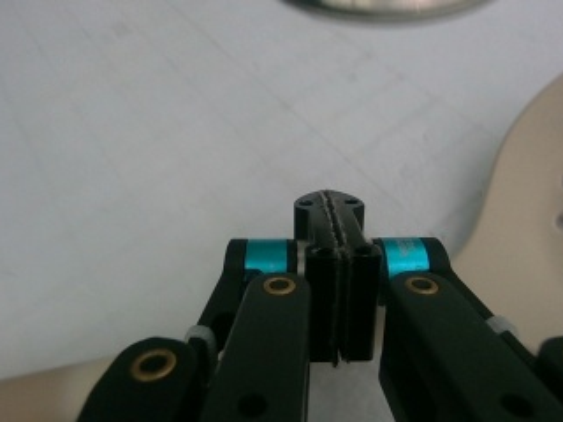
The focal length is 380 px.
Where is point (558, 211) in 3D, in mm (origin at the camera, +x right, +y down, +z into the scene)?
(87, 0, 117)

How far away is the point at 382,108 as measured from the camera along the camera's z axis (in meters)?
0.15

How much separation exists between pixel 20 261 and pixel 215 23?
14.1 cm

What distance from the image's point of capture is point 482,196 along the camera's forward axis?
0.385 ft

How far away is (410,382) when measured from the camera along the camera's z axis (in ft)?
0.20

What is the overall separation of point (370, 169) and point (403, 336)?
0.08m

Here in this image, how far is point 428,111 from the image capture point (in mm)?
148

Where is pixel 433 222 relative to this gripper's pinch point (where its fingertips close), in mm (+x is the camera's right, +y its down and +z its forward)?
(39, -3, 10)

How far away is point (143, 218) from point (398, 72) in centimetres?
11.9

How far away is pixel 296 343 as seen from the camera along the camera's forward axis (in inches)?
2.10

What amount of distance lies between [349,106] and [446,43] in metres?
0.06

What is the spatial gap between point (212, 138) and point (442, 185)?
0.09 m

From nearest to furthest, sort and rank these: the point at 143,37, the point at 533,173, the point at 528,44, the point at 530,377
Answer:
the point at 530,377 → the point at 533,173 → the point at 528,44 → the point at 143,37

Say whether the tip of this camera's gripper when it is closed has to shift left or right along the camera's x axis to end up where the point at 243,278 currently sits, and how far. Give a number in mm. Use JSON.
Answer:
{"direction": "left", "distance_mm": 18}

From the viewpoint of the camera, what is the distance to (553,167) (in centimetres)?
11.9

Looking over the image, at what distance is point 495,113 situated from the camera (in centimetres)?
14.4

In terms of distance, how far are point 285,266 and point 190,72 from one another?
13.0 centimetres

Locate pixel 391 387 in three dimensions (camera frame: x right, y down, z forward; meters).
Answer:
(0.021, 0.033, 0.071)

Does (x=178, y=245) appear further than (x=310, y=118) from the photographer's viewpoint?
No

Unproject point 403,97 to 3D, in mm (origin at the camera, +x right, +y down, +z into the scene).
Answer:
(50, -46, 154)

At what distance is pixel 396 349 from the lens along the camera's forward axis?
6.7cm

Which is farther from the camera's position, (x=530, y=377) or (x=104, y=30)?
(x=104, y=30)

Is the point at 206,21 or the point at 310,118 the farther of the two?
the point at 206,21

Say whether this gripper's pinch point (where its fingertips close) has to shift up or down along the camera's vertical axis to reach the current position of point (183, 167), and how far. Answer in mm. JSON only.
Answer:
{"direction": "up", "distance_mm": 23}

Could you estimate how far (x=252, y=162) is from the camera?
14.3 cm

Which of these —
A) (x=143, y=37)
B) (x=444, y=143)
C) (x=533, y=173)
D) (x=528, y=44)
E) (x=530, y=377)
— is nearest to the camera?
(x=530, y=377)

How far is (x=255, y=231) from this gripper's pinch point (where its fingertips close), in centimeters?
2.4
